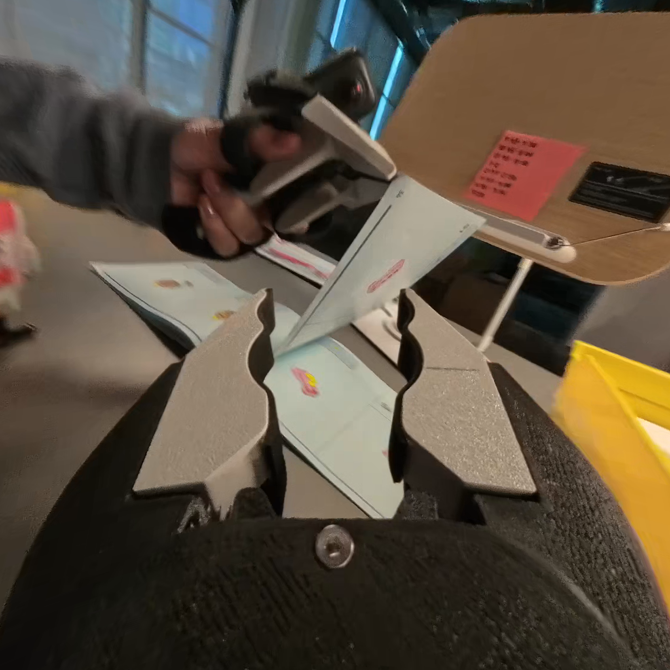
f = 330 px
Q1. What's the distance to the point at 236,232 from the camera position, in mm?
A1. Close to 208 mm.

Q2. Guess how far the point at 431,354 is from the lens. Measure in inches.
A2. About 3.8 in from the camera.

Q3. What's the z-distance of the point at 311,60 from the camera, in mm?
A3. 3644 mm or so.

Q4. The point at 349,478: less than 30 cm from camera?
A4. yes

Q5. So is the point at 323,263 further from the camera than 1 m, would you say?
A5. no

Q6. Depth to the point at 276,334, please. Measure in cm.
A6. It's roughly 29.7 cm from the lens.

